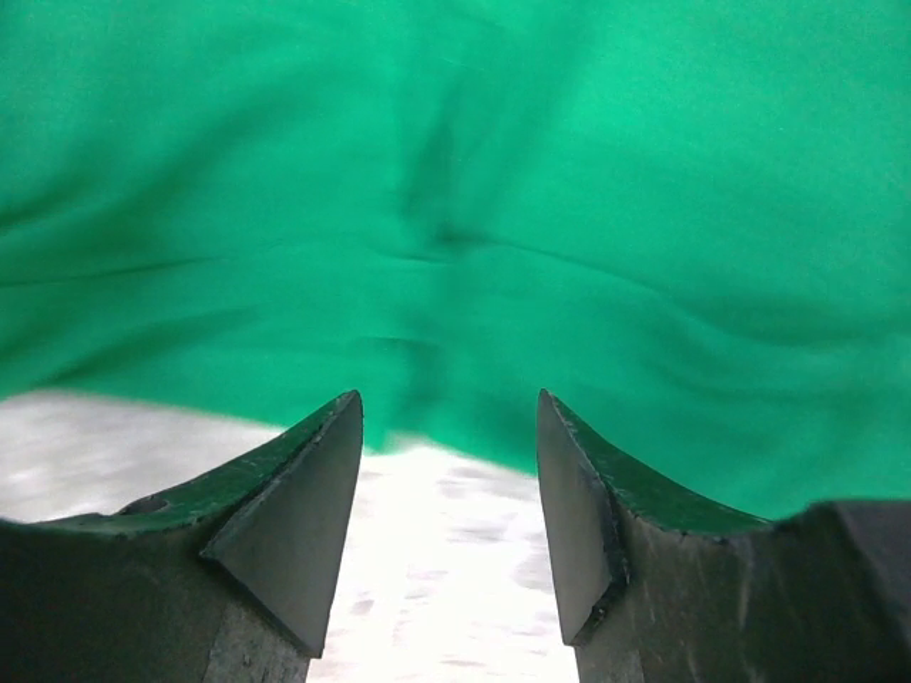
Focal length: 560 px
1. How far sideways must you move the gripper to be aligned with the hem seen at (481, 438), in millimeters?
Right 11 mm.
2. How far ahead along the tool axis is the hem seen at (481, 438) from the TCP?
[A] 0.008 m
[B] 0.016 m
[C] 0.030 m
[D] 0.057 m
[C] 0.030 m
